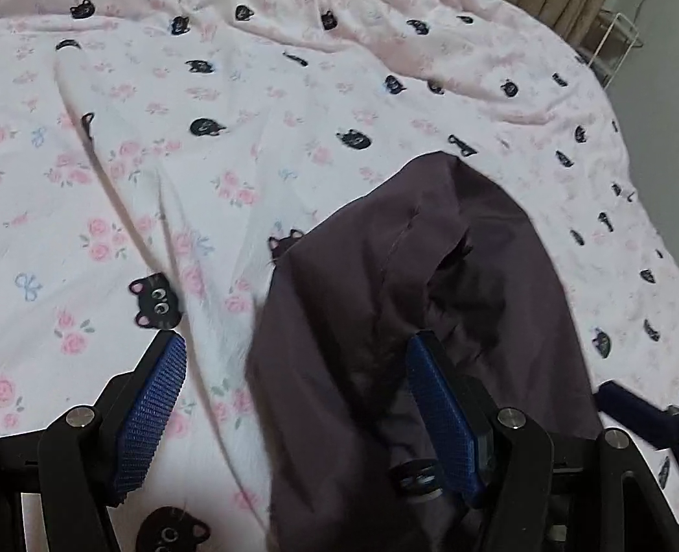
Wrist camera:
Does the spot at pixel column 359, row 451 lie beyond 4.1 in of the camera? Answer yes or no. yes
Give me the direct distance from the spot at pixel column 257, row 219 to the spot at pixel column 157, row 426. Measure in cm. about 16 cm
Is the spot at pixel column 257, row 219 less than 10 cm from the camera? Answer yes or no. no
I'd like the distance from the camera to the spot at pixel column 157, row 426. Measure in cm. about 9 cm
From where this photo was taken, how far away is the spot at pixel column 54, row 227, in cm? about 17 cm
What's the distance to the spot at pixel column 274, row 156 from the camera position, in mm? about 276 mm
